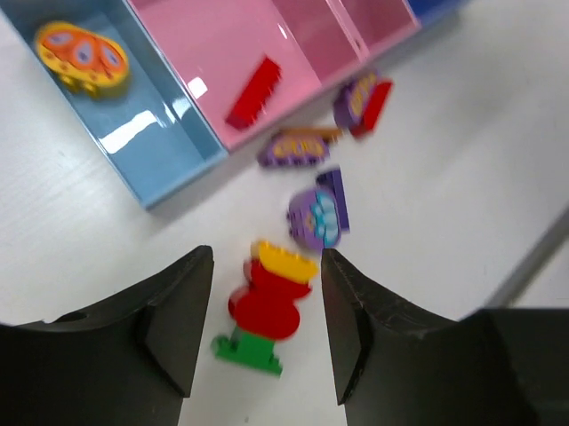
**Question:** To keep clear of the yellow-orange lego near x=87, y=61, which way should the gripper head, right or left, from the camera's view?
**Answer:** right

**Question:** If someone meant to list the yellow-orange lego near x=87, y=61 and the red lego near x=260, y=88 from left to right but mistakenly went right to left, which would they name first, the red lego near x=260, y=88 or the yellow-orange lego near x=87, y=61?
**Answer:** the red lego

**Question:** With a gradient filter shading the upper part of the frame, which of the yellow-orange lego near x=87, y=61 or the green lego near x=250, y=350 receives heavier shading?
**Answer:** the yellow-orange lego

